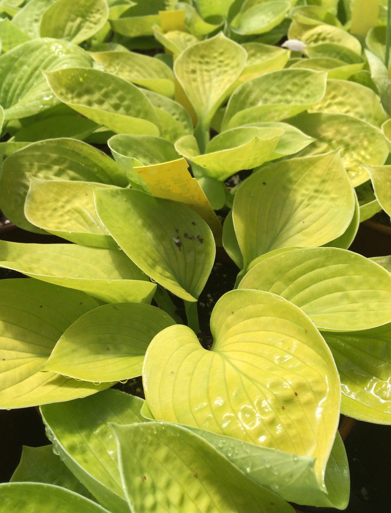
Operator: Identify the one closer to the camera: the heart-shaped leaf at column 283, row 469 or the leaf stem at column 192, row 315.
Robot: The heart-shaped leaf.
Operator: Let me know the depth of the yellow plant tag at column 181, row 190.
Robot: 22 inches.
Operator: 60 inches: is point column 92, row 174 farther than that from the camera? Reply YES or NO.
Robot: NO.
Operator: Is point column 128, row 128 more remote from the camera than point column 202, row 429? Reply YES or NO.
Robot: YES.
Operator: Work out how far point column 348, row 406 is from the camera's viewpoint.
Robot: 19 inches.
